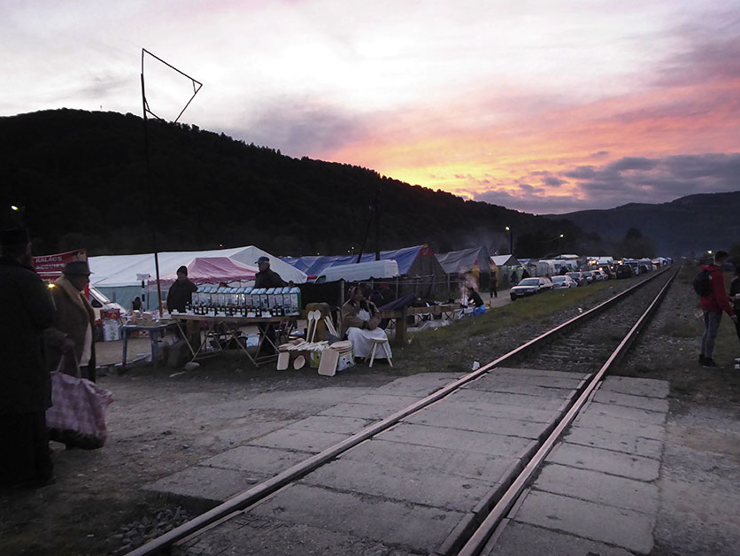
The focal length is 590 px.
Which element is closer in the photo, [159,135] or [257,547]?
[257,547]

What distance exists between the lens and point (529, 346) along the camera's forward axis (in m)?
12.8

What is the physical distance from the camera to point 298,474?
4.95m

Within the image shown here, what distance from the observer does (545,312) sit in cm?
2374

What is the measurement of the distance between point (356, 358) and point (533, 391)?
382 centimetres

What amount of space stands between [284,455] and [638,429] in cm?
399

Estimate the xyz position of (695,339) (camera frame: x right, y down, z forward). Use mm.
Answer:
(8328, 1578, 14835)

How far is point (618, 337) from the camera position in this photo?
15468 mm

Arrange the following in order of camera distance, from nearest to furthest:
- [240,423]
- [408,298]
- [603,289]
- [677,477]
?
[677,477], [240,423], [408,298], [603,289]

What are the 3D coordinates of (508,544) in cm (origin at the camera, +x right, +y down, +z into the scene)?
(90, 172, 375)

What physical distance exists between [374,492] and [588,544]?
161 cm

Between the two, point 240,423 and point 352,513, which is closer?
point 352,513

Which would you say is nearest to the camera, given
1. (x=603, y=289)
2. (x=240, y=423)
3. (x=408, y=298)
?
(x=240, y=423)

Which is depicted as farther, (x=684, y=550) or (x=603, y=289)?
(x=603, y=289)

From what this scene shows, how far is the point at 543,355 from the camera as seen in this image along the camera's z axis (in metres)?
12.6

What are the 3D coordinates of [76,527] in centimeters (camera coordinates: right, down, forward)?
(-206, 175, 414)

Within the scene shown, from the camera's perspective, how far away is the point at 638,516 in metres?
4.19

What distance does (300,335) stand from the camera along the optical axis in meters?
12.2

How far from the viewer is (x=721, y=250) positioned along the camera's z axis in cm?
1088

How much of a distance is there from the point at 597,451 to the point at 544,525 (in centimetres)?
198

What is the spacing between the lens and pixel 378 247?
24911 millimetres

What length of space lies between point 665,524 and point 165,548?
11.3ft

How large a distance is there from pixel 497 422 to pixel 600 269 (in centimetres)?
6461
